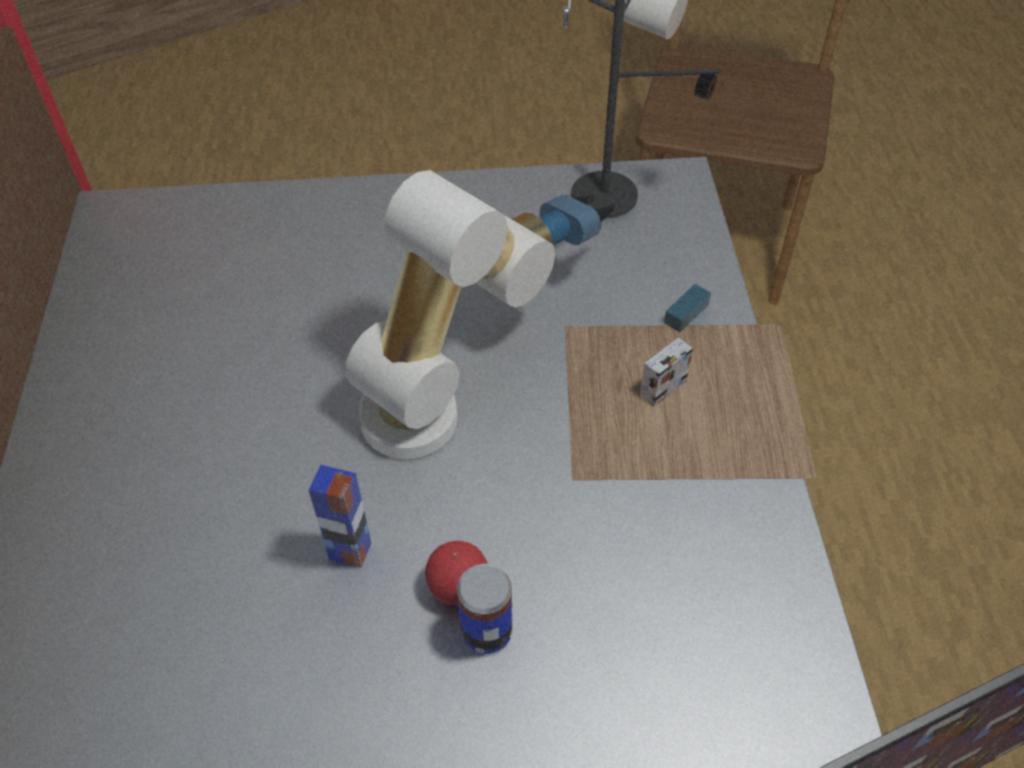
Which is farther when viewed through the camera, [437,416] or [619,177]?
[619,177]

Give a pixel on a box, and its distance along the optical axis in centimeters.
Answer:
(340, 515), 129.0 centimeters

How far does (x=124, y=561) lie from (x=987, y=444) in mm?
1937

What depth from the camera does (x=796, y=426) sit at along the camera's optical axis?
153.2 centimetres

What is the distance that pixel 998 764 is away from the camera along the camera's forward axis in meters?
1.95

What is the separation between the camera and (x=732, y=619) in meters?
1.34

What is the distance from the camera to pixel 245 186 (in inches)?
74.20

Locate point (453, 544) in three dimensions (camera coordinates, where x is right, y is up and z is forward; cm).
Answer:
(-7.6, -20.7, 132.9)

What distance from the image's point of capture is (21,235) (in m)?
1.62

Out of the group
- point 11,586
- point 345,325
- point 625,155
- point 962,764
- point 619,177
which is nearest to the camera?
point 962,764

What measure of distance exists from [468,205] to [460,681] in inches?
23.53

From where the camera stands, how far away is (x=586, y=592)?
1364mm

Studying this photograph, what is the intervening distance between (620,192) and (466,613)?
90.4cm

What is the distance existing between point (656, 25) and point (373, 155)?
1.57 m

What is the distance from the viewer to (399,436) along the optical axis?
1.48m

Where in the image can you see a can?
(485,608)

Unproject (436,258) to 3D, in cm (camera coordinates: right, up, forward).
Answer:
(-9.6, 15.9, 130.4)

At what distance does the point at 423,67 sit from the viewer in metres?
3.39
